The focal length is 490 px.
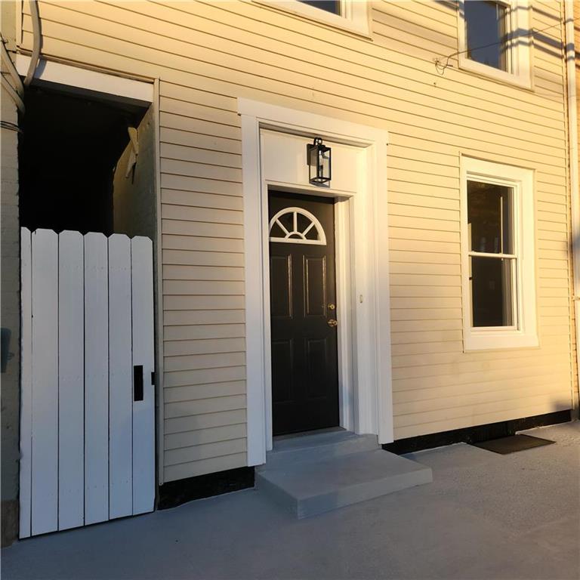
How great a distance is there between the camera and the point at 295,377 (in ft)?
13.5

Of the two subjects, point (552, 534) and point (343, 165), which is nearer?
point (552, 534)

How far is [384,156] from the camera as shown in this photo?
4324mm

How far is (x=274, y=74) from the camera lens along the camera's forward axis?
3842mm

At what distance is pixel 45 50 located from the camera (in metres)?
3.04

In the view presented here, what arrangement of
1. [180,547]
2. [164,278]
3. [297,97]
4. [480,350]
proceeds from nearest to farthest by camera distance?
[180,547] → [164,278] → [297,97] → [480,350]

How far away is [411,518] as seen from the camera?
3.10 m

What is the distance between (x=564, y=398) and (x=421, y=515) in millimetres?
3331

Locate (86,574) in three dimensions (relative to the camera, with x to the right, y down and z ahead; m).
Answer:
(-1.05, 1.47, 2.52)

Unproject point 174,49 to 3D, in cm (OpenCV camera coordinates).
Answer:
(-82, -171, 346)

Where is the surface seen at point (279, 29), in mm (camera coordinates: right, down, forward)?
(-81, -2070, 3863)

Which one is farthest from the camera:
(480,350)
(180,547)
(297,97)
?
(480,350)

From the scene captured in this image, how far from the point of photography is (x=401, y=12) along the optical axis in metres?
4.53

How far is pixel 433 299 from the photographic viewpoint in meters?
4.63

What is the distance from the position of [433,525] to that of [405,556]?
43cm

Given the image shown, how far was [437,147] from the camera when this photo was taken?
4.70 meters

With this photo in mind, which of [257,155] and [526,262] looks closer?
[257,155]

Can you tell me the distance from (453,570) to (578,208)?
474 cm

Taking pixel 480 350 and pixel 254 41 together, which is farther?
pixel 480 350

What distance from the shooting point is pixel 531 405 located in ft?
17.3

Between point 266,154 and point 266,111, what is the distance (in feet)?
1.06

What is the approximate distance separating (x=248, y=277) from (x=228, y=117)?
1206 millimetres

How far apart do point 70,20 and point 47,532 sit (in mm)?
3190
